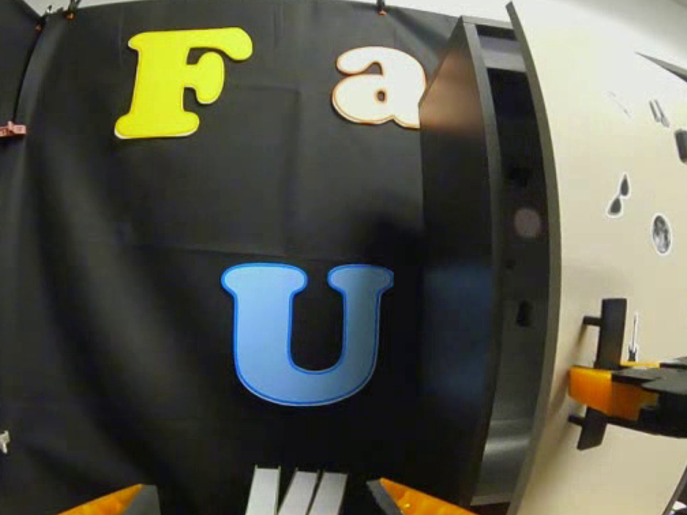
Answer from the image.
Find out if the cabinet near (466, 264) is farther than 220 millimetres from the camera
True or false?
true
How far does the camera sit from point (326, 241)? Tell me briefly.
Looking through the camera, point (326, 241) is about 852 millimetres away.
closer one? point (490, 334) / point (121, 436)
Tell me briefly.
From the camera's viewpoint, the closer of point (490, 334) and point (121, 436) is point (490, 334).
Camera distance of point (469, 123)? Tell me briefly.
Point (469, 123) is at a depth of 482 millimetres.
